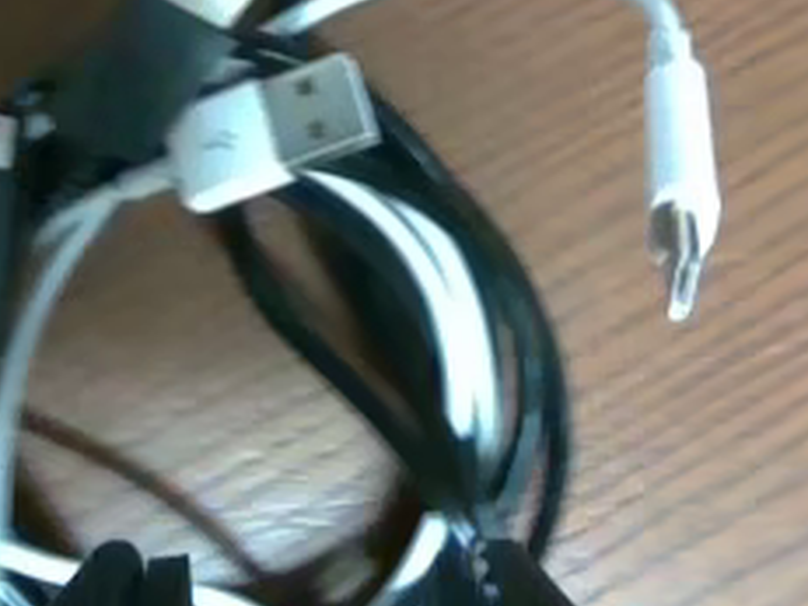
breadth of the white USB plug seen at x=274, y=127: 14 millimetres
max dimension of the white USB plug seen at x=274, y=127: 26 millimetres
